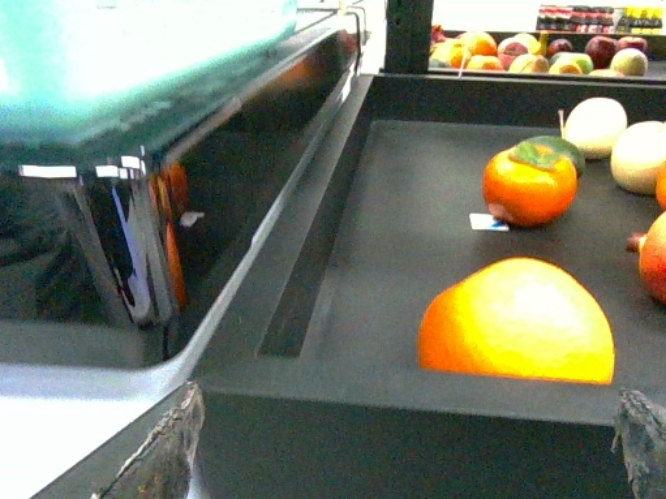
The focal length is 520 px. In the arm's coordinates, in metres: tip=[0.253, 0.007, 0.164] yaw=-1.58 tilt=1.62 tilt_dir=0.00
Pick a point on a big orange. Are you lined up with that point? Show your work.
Big orange: at (518, 322)
Spot straight below the gripper: below the picture
Error right in the picture ≈ 0.057 m
Error up in the picture ≈ 0.108 m
Picture right, in the arm's axes = (cos(yaw), sin(yaw)) = (cos(-1.58), sin(-1.58)) = (-0.009, -1.000)
Picture up, in the arm's axes = (-sin(yaw), cos(yaw)) = (1.000, -0.009)
Move = error right × picture right + error up × picture up = 0.057 × (-0.009, -1.000) + 0.108 × (1.000, -0.009) = (0.107, -0.058) m
Target = tip + move = (0.253, 0.007) + (0.107, -0.058) = (0.360, -0.051) m
Length of the move = √(0.107² + (-0.058)²) = 0.122 m
Lined up (within 0.02 m)? 0.122 ≥ 0.02, so no
